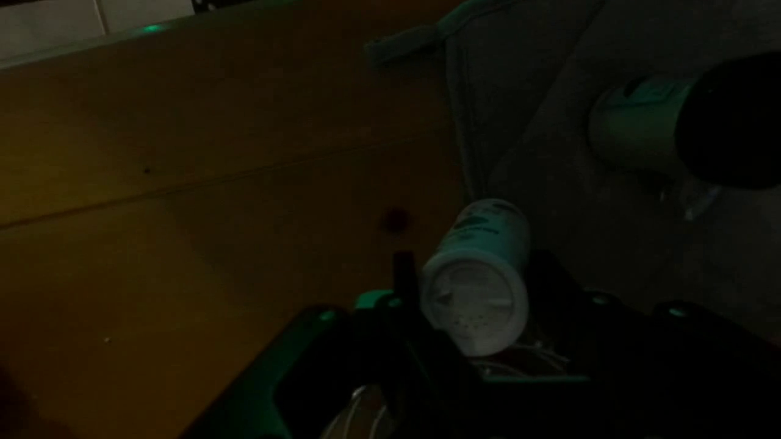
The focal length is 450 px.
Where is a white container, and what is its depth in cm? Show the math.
Pixel: (473, 290)
Edges: (422, 276), (522, 278)
Size in the image = √((522 − 422)² + (278 − 276)²) = 100 px
True size ≈ 3.3 cm
Depth = focal length × true size / size in the image = 450 × 3.3 / 100 = 14.8 cm
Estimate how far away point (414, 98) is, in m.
0.23
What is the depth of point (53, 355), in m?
0.27
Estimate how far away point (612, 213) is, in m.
0.24
